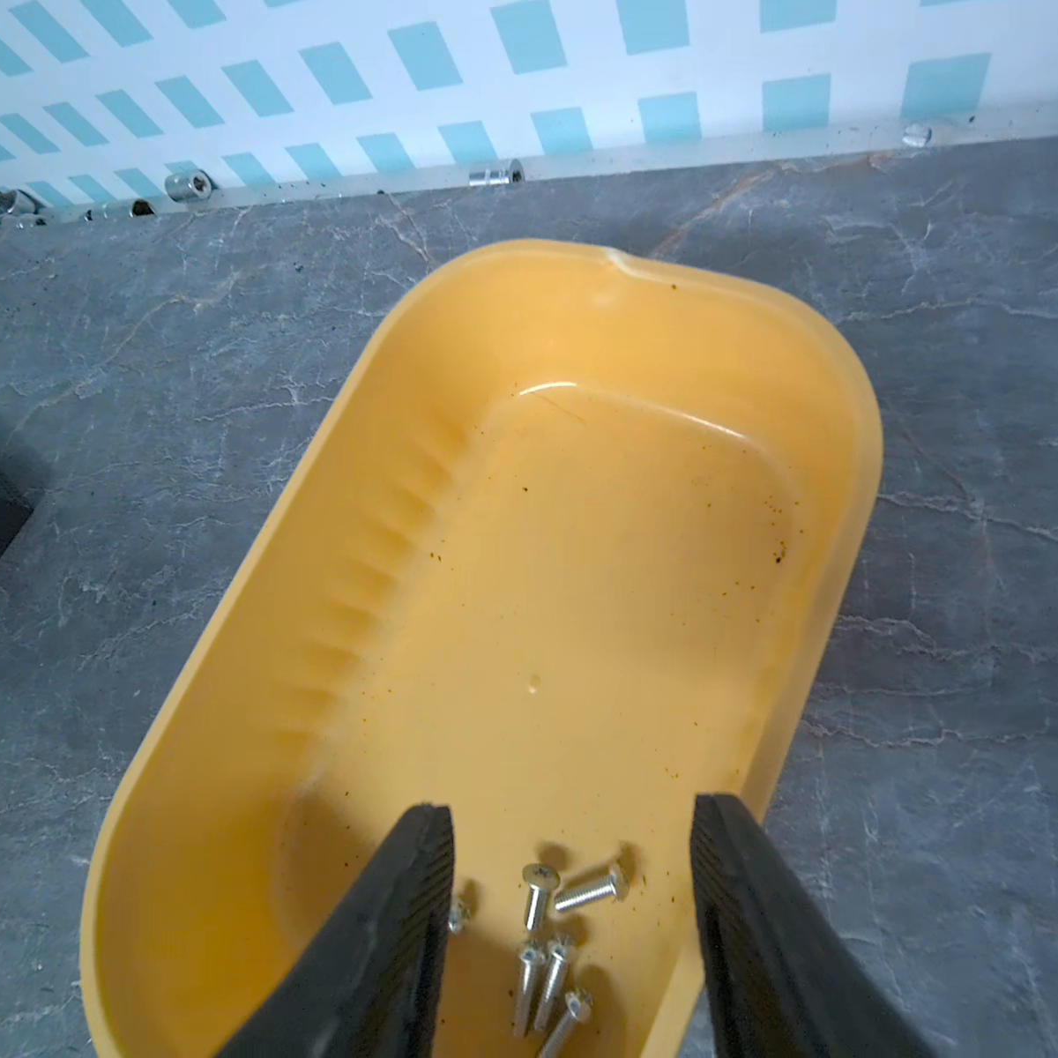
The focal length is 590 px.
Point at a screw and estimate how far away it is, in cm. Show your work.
Location: (605, 887)
Opposite edges: (558, 913), (624, 879)
Size in the image = sqrt((624 - 558)^2 + (913 - 879)^2) = 74 px
Real size: about 2.4 cm
Distance from the camera = focal length * real size / size in the image = 590 * 2.4 / 74 = 19.1 cm
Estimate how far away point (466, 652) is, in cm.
23.3
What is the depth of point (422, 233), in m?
0.32
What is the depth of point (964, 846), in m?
0.17
